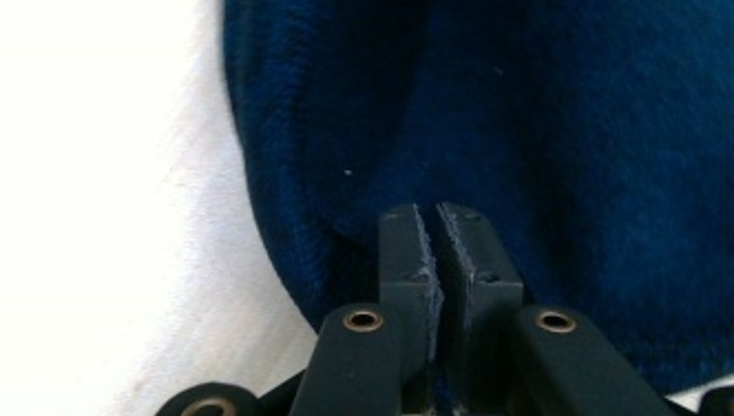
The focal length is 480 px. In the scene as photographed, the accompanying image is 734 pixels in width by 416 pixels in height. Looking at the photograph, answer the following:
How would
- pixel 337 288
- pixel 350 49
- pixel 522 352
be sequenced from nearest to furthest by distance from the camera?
1. pixel 522 352
2. pixel 337 288
3. pixel 350 49

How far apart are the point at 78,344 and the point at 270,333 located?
0.140 ft

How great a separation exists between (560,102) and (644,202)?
2.9 cm

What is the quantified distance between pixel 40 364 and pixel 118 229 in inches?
1.31

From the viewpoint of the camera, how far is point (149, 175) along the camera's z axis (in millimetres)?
122

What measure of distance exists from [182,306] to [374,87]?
69 mm

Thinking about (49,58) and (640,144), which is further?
(49,58)

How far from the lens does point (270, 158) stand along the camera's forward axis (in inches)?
3.94

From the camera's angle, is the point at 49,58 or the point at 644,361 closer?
the point at 644,361

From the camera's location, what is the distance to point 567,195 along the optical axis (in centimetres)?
10.5

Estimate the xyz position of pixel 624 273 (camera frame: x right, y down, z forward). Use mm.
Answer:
(56, 14, 101)

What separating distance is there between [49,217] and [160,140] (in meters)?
0.03

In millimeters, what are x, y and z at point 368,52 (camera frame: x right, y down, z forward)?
(0, -38, 117)

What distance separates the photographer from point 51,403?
10.6 cm

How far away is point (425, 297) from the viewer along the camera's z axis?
0.248 feet

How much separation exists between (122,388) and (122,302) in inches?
0.75

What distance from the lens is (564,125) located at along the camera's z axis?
0.11m

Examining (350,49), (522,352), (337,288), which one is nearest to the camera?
(522,352)

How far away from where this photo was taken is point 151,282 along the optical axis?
0.12m

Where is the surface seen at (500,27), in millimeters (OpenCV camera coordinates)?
(33, -45, 118)

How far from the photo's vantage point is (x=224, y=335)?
112 mm

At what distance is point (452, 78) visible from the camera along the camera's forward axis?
0.12 meters
